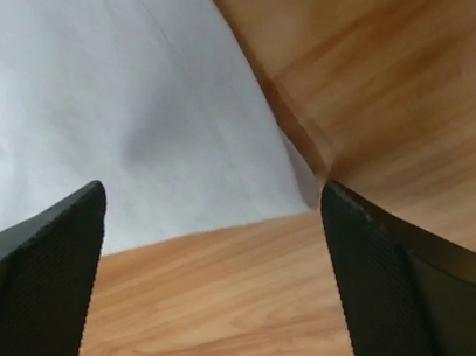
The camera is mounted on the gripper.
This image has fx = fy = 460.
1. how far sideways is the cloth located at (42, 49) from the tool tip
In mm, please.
Maybe 58 millimetres left.
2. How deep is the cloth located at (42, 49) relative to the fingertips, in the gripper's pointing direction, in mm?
Looks like 40 millimetres.
